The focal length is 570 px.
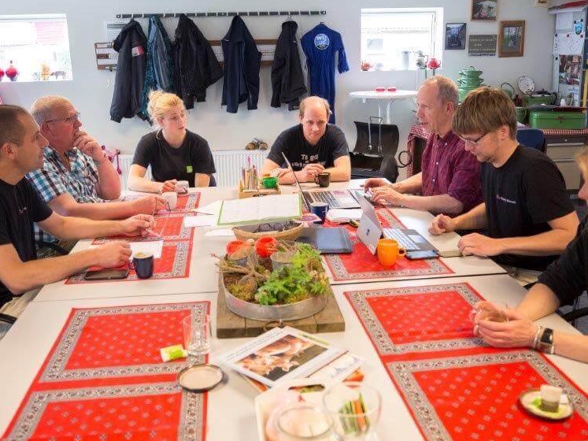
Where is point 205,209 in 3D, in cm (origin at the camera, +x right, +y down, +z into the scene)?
(-46, -6, 298)

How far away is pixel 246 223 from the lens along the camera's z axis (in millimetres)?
2006

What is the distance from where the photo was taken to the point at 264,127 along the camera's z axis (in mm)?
6175

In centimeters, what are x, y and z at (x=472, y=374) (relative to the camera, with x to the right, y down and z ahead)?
(43, 37, 137)

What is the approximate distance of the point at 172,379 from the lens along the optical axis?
139 cm

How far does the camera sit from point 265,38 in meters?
5.91

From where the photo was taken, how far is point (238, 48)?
5.77 metres

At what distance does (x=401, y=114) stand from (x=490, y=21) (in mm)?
1395

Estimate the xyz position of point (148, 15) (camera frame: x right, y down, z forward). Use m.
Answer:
(-1.49, -2.09, 5.77)

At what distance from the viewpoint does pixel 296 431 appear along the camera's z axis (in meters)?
1.05

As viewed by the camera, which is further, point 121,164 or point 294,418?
point 121,164

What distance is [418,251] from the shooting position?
2.20m

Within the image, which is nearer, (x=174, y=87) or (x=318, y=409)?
(x=318, y=409)

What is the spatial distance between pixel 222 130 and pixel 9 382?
16.2 ft

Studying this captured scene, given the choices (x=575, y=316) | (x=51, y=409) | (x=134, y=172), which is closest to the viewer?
(x=51, y=409)

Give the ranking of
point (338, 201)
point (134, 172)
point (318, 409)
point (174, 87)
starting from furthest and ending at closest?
1. point (174, 87)
2. point (134, 172)
3. point (338, 201)
4. point (318, 409)

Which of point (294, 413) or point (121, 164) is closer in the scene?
point (294, 413)

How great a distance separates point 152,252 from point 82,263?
27 centimetres

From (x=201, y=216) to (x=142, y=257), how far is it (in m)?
0.87

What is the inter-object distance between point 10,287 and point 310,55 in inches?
177

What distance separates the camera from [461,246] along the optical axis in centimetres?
213

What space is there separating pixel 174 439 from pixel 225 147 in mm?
5187

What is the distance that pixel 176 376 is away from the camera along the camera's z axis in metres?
1.41
